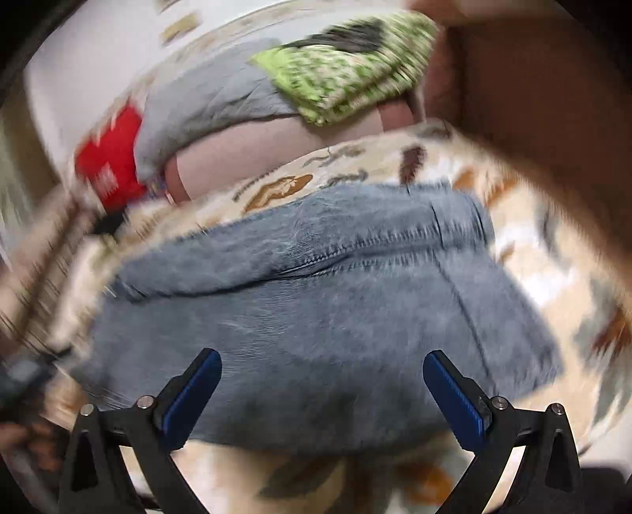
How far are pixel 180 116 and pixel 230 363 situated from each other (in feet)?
2.370

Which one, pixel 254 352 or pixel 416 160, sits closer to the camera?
pixel 254 352

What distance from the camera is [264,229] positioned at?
313 mm

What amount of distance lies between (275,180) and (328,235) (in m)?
0.339

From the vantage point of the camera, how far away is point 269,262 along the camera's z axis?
23.9 centimetres

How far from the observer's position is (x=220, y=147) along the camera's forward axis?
0.597 meters

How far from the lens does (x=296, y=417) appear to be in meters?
0.150

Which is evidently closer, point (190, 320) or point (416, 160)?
point (190, 320)

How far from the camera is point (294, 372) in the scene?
17.6 centimetres

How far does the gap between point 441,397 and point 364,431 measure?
7.0 cm

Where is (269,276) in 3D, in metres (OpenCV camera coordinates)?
(-0.053, -0.001, 0.252)

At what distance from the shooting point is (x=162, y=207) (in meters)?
0.659

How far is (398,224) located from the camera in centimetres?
22.0

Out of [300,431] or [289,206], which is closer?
[300,431]

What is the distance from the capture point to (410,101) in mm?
526

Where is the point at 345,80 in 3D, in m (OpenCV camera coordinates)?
(0.058, -0.451, 0.423)

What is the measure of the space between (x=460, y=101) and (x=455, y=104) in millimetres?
26

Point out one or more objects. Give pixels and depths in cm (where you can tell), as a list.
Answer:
- pants (316,301): 21.9 cm
- green patterned cloth (348,71): 41.1 cm
- grey cloth (205,103): 50.4 cm
- bedspread (533,257)
- pinkish pillow (257,158): 61.4 cm
